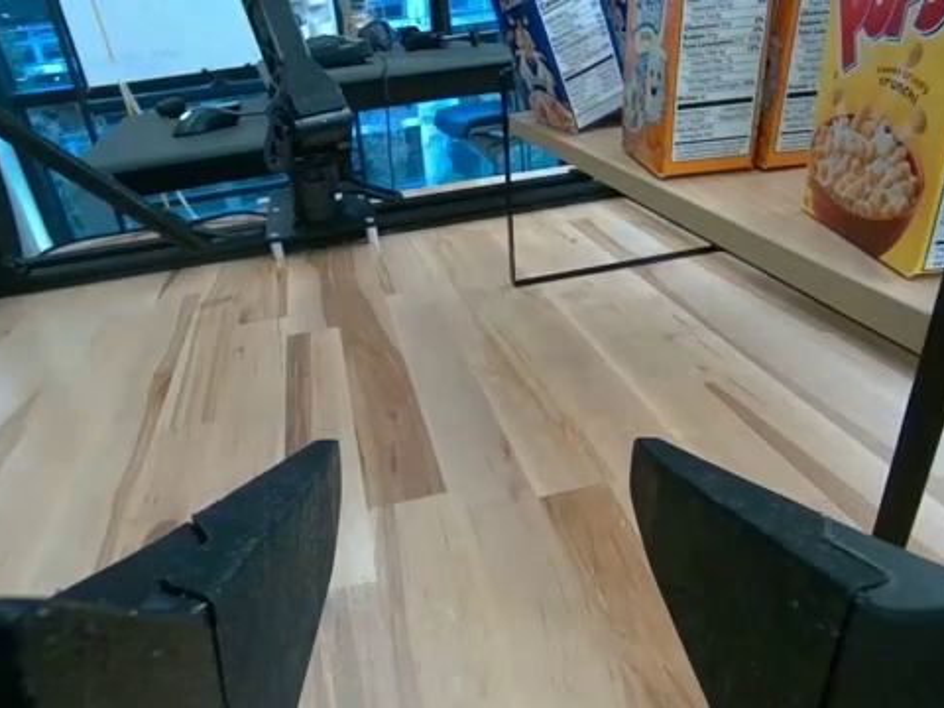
how much up/down does the arm need to go, in the gripper's frame, to face the orange box seen at column 789, row 40 straight on Answer: Up by 0.085 meters
Where's the orange box seen at column 789, row 40 relative to the claw, left or right? Answer: Right
What is the projected distance from the fingertips to the orange box seen at column 789, row 40 along the approach direction? Answer: 0.194 meters
